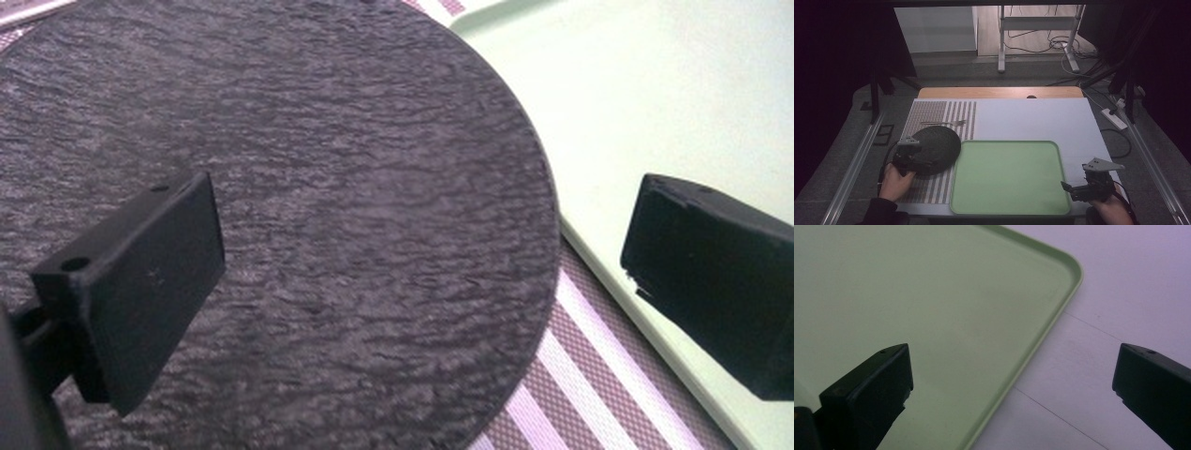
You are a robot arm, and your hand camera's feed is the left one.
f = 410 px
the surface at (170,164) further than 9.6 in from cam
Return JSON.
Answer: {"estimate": false}
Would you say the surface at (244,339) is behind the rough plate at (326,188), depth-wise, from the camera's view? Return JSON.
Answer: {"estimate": false}
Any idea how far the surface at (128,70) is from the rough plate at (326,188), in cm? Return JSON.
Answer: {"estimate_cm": 8.8}
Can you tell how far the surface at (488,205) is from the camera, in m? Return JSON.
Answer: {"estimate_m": 0.156}
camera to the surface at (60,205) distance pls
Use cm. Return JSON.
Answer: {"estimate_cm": 13.3}
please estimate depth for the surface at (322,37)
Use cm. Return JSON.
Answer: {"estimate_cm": 17.7}
